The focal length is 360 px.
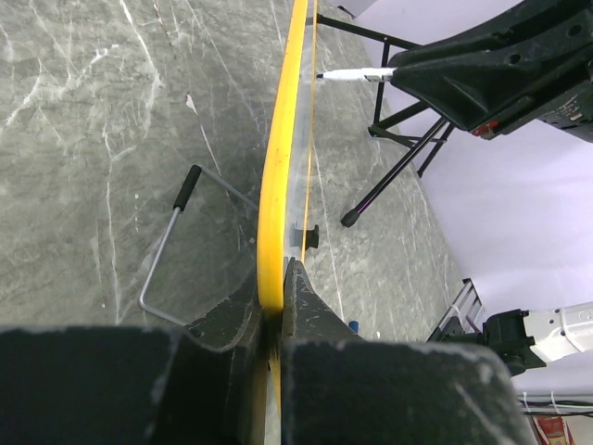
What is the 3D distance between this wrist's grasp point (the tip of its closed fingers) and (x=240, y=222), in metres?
0.244

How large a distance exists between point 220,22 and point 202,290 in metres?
0.361

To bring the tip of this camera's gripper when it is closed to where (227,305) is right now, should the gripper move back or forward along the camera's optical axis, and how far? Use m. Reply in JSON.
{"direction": "back", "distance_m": 0.054}

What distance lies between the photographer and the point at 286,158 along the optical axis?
0.105 meters

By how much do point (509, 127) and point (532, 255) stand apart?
64.4 cm

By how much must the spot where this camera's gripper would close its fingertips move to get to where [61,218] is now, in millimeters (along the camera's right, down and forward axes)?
(-162, -22, 109)

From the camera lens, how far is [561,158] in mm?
724

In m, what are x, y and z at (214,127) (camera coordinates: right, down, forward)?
(-0.090, -0.108, 0.403)

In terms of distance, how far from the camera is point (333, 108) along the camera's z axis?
0.638 metres

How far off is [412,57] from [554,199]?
2.175 ft

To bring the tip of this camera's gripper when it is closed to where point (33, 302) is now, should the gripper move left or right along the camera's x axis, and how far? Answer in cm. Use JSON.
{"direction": "left", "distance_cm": 16.2}

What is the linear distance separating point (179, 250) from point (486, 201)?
2.420 feet

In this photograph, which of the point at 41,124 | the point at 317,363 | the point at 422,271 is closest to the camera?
the point at 317,363

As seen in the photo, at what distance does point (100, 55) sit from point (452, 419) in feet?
1.278

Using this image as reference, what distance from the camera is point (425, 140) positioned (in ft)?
1.791

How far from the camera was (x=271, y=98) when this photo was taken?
1.663 ft

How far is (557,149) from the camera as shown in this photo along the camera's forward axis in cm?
72.5

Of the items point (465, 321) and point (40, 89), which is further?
point (465, 321)

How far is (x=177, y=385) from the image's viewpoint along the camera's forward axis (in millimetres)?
32

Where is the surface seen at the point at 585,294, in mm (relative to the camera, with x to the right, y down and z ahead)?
(609, 146, 753)

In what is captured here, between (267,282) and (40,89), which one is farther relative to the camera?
(40,89)

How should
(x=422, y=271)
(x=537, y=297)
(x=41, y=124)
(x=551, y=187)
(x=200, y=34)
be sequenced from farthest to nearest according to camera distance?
(x=537, y=297) → (x=551, y=187) → (x=422, y=271) → (x=200, y=34) → (x=41, y=124)

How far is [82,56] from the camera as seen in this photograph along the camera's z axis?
1.024 ft

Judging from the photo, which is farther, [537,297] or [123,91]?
[537,297]

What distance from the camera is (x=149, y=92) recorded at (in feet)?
1.157

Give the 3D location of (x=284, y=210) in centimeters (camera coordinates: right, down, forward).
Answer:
(-0.3, -0.4, 10.3)

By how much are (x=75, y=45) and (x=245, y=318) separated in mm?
337
